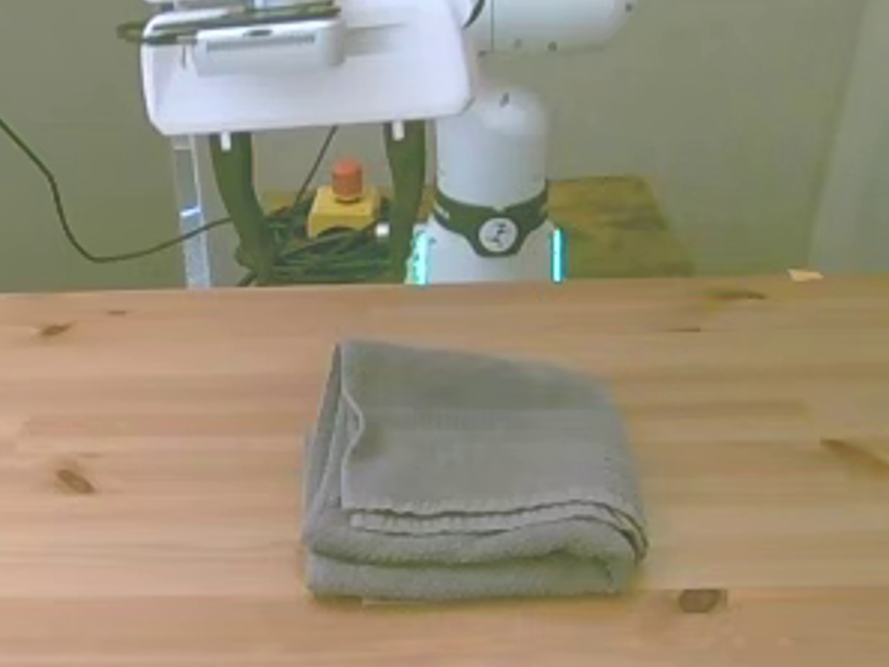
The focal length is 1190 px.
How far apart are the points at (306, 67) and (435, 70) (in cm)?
7.6
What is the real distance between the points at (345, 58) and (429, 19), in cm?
5.4
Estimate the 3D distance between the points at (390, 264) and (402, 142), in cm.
7.7
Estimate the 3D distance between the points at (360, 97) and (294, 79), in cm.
4.1
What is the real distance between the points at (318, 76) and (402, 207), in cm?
9.5
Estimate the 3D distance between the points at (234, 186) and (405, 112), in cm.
12.2
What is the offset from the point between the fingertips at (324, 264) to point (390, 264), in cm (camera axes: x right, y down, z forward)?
4.0, 0.2, -2.6
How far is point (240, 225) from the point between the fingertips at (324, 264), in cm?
5.8
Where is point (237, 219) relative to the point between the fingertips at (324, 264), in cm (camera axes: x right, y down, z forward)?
-5.5, -2.8, -0.6
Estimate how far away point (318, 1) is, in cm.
66.5
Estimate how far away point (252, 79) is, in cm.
69.8
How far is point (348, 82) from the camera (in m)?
0.681
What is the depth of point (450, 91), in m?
0.665
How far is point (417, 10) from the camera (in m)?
0.652
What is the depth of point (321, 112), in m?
0.693
